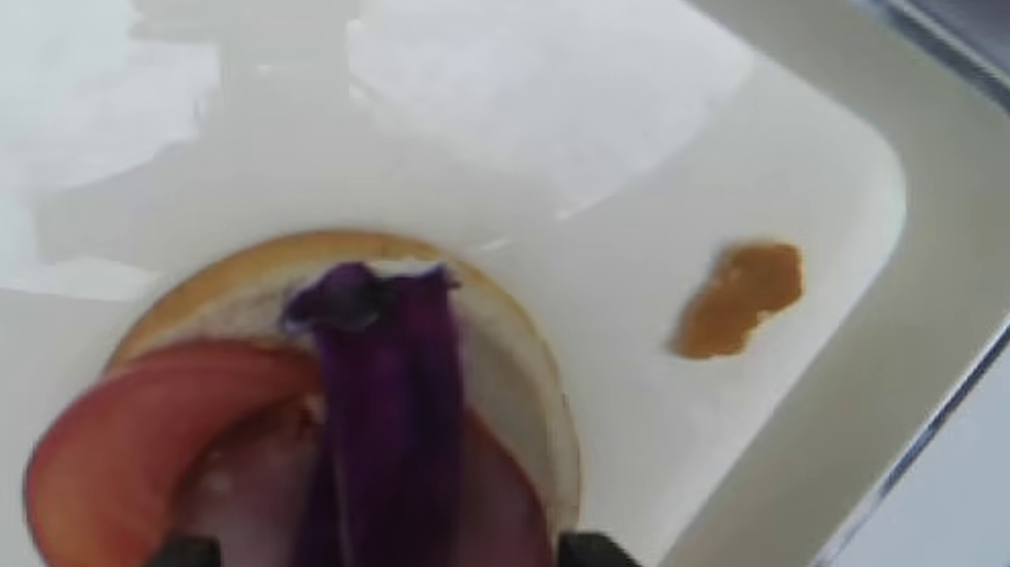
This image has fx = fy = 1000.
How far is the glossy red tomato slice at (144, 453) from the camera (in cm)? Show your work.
Actual span ~ 5.3 cm
Endpoints: (36, 546), (269, 347)
Apparent span = sqrt((269 - 36)**2 + (546 - 347)**2) = 306 px
Depth = focal length * actual span / apparent span = 1000 * 5.3 / 306 = 17.3 cm
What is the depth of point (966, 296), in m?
0.18
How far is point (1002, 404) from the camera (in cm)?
19.7
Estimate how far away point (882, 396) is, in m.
0.18
